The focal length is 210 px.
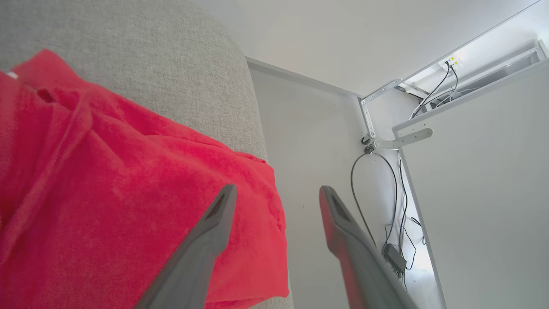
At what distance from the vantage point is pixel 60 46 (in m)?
0.163

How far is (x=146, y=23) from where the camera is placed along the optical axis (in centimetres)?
22.4

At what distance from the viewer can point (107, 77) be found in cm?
17.8

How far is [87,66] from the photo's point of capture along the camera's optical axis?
0.561 feet

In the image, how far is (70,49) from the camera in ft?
0.548

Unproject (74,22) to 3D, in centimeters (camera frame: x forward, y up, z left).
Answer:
(17.7, 11.4, 17.3)

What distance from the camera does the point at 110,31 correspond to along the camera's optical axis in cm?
19.5

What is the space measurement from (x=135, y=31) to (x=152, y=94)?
2.96 inches

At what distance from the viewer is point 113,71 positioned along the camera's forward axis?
0.183 metres

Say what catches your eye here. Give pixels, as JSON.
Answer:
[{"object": "metal bracket", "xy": [399, 142]}, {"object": "garment", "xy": [107, 192]}]

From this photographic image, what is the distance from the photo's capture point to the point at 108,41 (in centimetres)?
19.0

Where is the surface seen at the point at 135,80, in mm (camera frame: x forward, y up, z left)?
(193, 68, 126)
